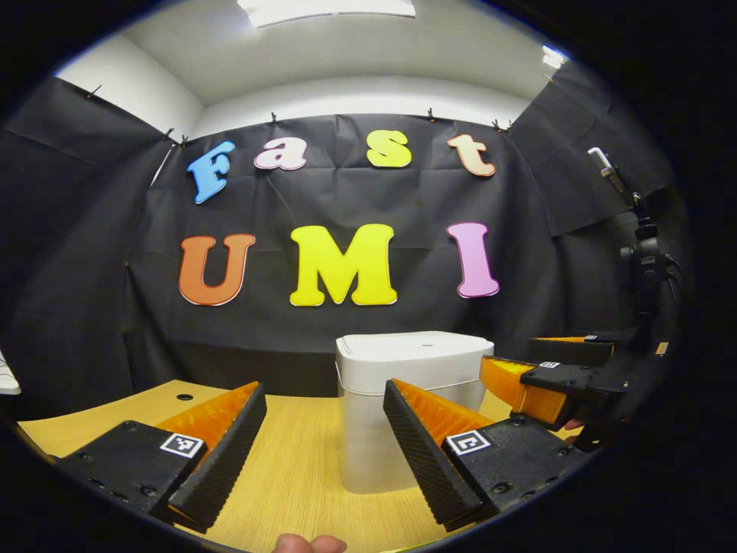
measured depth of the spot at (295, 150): 858 millimeters
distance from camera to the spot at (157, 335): 608 millimeters
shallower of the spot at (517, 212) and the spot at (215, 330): the spot at (215, 330)
